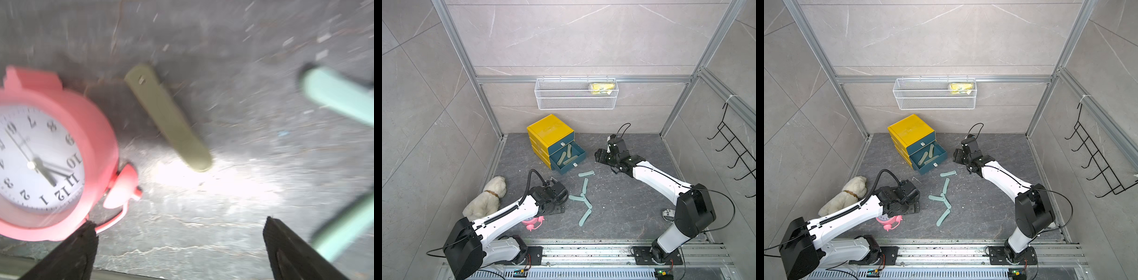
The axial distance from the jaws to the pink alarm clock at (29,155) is 52 mm.
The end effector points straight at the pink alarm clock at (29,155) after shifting 115 mm to the left and 10 mm up.
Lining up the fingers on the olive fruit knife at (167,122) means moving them 11 mm to the left and 26 mm up.
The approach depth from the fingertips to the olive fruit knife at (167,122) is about 77 mm.
